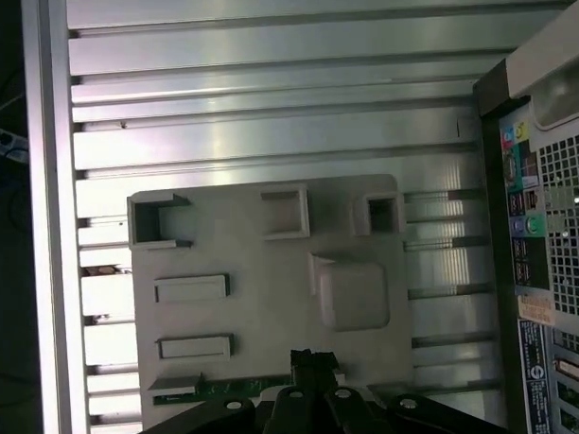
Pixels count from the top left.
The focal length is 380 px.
Operator: In this image, is the fixture located at (271, 314) over 200 millimetres away from the camera?
[a] No [b] Yes
Robot: [b]
Operator: In this image, is the point at (564, 373) over 160 millimetres away from the camera?
[a] Yes [b] No
Robot: [a]
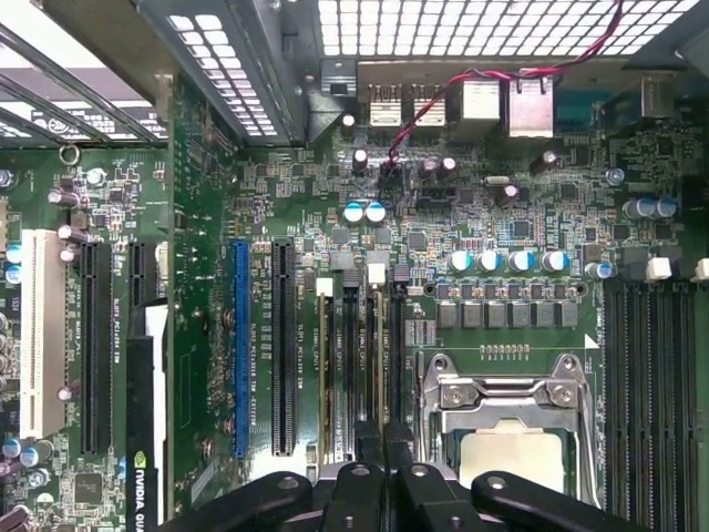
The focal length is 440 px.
Operator: In this image, is the point at (674, 497) over 100 millimetres away from the camera?
[a] Yes [b] No
Robot: [a]
Operator: In this image, is the point at (450, 466) over 300 millimetres away from the camera?
[a] No [b] Yes
Robot: [a]
